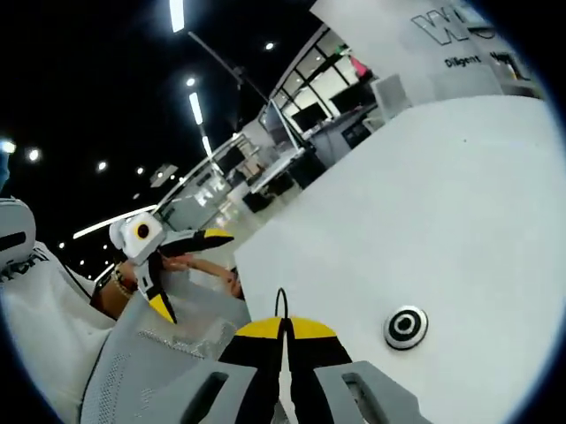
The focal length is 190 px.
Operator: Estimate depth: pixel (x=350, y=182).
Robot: 18.4 inches or so.
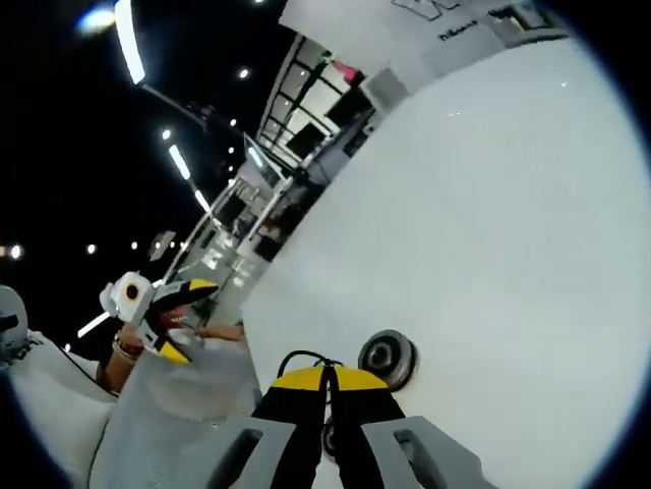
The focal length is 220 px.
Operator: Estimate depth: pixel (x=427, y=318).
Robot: 5.7 inches or so.
